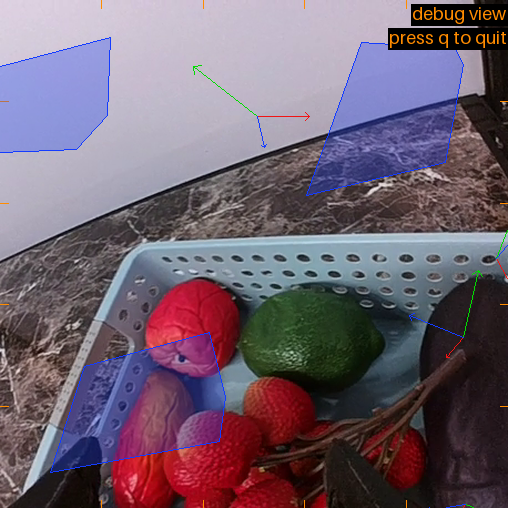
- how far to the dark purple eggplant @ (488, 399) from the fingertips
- Right now, the dark purple eggplant @ (488, 399) is 4.8 inches from the gripper tips.
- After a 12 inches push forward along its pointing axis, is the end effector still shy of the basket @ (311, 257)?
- nope
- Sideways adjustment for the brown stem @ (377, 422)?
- To be in line with the brown stem @ (377, 422), the fingertips should slide 2.7 inches to the right.
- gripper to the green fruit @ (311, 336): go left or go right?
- For alignment with the green fruit @ (311, 336), the direction of travel is right.
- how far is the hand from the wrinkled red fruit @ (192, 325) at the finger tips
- From the fingertips, the distance to the wrinkled red fruit @ (192, 325) comes to 5.8 inches.
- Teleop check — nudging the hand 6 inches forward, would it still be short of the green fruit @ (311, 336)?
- nope
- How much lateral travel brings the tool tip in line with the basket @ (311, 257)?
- To line the gripper up with the basket @ (311, 257), it needs to move 2.2 inches to the right.
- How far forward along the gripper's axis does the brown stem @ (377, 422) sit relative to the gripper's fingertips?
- The gripper's remaining advance to be level with the brown stem @ (377, 422) is 1.5 inches.
